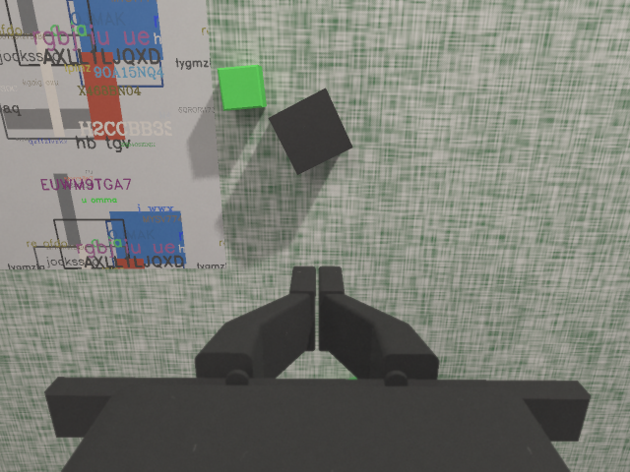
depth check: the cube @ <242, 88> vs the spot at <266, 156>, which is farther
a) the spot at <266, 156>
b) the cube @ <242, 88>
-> a)
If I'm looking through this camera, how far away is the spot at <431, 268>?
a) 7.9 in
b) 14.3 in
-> b)
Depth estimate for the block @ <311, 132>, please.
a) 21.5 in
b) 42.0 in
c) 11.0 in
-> c)
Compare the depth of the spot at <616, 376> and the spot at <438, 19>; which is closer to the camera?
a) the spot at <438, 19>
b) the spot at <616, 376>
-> a)
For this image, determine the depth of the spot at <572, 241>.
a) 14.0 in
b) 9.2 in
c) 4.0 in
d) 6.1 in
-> a)
